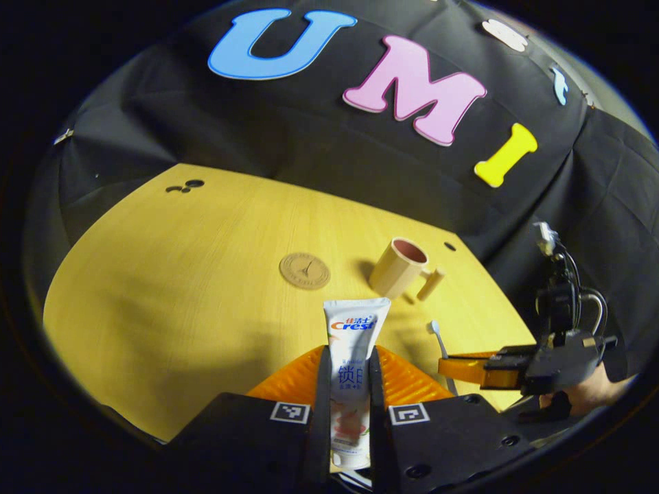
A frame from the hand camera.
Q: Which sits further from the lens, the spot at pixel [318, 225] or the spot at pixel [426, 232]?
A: The spot at pixel [426, 232]
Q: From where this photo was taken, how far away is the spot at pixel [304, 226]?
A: Around 0.502 m
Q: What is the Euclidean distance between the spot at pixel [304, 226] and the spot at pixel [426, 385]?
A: Around 0.455 m
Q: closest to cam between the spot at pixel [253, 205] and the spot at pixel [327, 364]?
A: The spot at pixel [327, 364]
